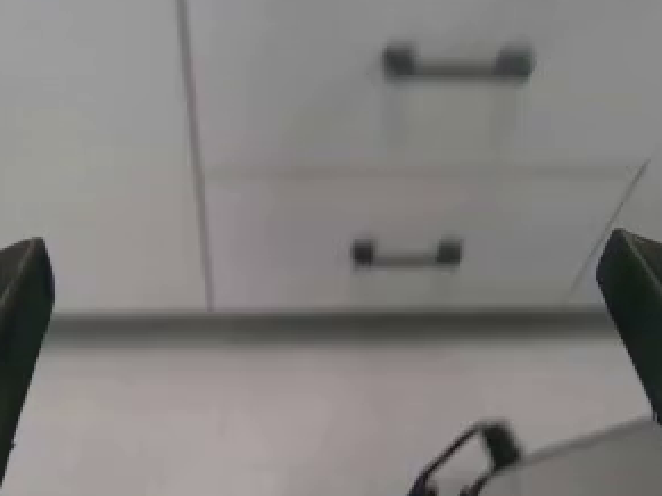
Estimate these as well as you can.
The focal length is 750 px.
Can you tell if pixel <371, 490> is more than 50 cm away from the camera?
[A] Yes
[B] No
A
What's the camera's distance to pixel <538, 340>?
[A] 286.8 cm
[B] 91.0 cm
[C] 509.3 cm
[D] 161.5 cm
B
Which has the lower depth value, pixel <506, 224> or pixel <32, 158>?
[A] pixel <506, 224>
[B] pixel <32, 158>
B
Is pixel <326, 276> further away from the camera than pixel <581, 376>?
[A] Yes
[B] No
B
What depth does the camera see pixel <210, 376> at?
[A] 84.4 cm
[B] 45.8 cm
A
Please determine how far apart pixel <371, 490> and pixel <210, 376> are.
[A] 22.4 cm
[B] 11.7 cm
A
